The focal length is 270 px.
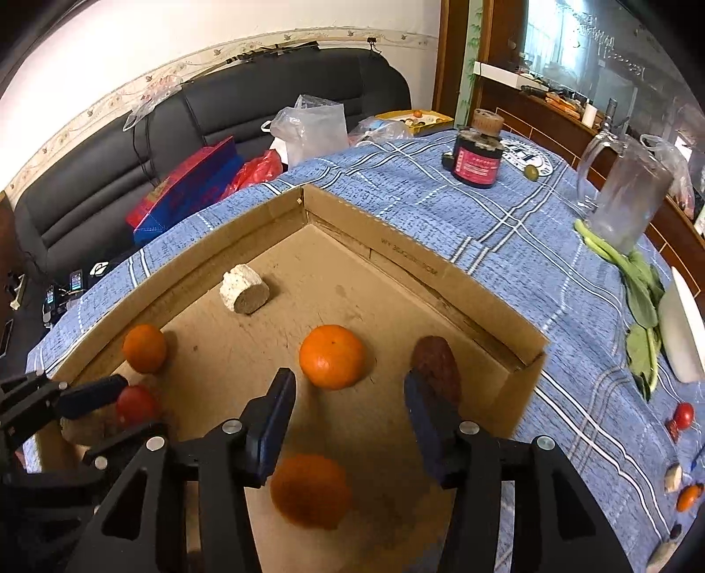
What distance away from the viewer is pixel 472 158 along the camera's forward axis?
0.240 meters

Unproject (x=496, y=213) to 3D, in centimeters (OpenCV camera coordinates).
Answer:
(15.0, -9.1, 23.3)

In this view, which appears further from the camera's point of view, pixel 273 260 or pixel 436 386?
pixel 273 260

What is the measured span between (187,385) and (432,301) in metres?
0.163

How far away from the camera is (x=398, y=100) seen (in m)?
0.916

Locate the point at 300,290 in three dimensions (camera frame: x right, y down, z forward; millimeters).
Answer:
(-32, -9, 181)

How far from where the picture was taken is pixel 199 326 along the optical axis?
6.47 inches

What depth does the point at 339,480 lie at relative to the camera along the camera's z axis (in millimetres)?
93

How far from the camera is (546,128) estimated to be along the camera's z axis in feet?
1.847

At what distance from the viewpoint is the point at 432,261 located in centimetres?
15.0

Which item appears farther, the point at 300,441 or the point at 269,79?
the point at 269,79

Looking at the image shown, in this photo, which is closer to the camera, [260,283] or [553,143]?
[260,283]

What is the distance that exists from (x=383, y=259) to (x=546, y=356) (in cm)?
12.1

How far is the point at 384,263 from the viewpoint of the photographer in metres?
0.183

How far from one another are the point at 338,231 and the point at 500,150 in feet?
0.669

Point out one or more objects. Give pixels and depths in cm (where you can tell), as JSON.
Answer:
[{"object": "dark brown fruit", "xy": [436, 366], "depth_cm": 12.6}, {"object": "white dish", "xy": [684, 330]}, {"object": "white-wrapped cylinder", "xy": [244, 288], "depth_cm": 14.9}, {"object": "shallow cardboard box", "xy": [440, 281], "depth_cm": 15.2}, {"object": "dark jar", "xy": [478, 153], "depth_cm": 23.2}, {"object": "glass pitcher", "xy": [626, 193]}]

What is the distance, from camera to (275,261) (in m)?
0.197

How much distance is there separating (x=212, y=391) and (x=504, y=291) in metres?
0.206
